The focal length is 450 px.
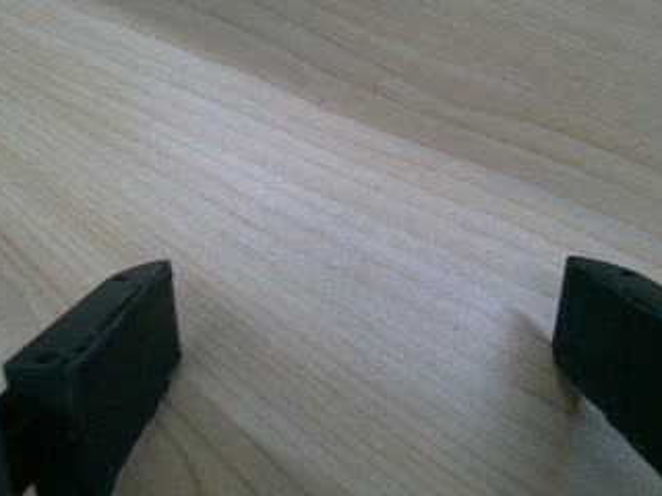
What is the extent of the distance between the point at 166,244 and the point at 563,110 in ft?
0.395

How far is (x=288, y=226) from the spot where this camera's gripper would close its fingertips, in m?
0.023

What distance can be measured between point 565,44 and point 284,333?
0.133 meters

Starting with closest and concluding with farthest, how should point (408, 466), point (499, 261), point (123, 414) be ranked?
point (123, 414) < point (408, 466) < point (499, 261)

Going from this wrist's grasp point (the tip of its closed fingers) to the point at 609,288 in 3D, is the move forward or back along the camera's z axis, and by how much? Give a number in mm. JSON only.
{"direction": "back", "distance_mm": 40}

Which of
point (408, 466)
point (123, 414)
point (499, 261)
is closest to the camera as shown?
point (123, 414)

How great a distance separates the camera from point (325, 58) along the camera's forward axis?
0.477 ft

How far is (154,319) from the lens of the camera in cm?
7.6

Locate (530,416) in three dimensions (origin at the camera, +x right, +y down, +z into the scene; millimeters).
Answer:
(42, 35, 93)

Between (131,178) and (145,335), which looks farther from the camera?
(131,178)

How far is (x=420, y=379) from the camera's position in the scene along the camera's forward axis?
9.7cm

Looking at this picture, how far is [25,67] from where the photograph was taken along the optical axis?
143 millimetres

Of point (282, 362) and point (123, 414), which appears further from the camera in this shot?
point (282, 362)

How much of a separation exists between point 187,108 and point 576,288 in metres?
0.114

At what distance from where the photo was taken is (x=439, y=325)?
4.05 inches

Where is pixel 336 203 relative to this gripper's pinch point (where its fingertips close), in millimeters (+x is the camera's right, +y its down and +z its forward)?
(-7, -18, 6)

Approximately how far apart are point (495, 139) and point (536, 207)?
24 millimetres

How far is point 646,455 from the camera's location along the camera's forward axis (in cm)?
6.7

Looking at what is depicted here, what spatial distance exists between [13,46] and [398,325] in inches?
6.09

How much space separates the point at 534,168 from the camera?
4.90 inches

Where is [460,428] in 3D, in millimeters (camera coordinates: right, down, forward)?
(27, 37, 92)

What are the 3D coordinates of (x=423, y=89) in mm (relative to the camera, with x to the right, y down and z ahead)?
(28, -49, 139)

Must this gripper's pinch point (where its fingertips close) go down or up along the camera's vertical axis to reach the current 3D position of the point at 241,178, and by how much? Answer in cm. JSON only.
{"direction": "up", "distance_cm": 2.5}

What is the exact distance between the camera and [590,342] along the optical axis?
7.7 centimetres

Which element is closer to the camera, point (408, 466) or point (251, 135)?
point (408, 466)

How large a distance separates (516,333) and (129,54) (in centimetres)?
14.3

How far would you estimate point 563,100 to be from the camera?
0.449 ft
